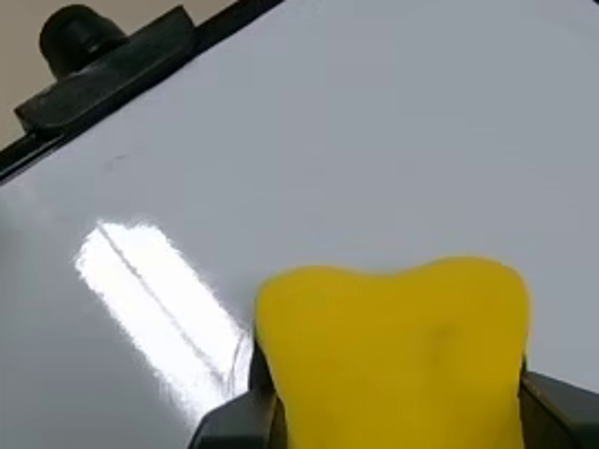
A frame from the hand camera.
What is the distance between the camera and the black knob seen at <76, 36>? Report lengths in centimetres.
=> 13.8
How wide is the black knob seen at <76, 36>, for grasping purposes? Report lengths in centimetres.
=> 1.2
